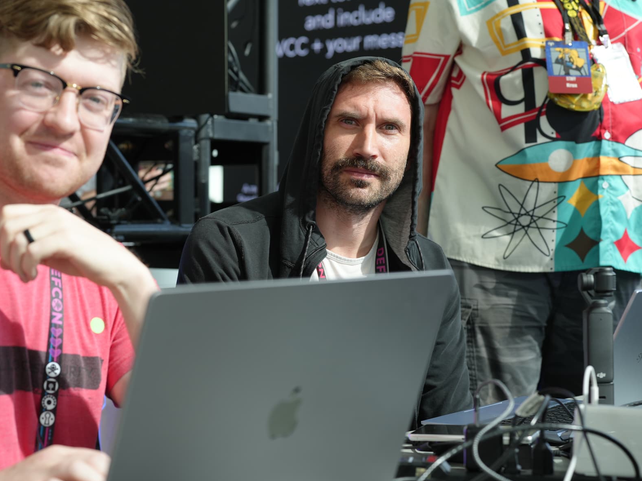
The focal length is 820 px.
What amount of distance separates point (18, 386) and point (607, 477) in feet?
2.63

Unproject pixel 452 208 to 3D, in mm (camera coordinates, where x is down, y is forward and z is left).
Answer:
(-91, 2353, -376)

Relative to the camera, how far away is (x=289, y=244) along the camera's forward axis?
1.83 m

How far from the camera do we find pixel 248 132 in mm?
3797

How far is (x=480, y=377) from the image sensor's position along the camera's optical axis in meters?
2.25

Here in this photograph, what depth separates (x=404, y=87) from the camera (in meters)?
1.97

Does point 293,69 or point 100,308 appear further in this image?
point 293,69

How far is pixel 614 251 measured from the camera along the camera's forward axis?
2.29 meters

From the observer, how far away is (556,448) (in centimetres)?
129

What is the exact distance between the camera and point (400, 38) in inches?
225

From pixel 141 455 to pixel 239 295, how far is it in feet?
0.53

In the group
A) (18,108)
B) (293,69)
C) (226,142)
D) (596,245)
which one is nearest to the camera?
(18,108)

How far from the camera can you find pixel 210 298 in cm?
68

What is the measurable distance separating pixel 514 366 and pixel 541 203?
460 millimetres

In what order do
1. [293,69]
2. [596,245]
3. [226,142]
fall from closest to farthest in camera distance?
[596,245]
[226,142]
[293,69]

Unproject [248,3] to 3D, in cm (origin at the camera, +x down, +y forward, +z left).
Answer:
(-182, 623, 55)

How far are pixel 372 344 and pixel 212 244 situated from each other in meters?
0.97

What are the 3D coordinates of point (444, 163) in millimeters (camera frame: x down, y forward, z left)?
(-222, 2359, -354)

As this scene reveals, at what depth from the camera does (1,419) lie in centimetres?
107

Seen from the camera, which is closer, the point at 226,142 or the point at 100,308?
the point at 100,308

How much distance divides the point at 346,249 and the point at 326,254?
88 mm

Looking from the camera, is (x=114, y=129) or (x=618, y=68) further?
(x=114, y=129)

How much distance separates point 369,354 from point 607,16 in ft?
6.05
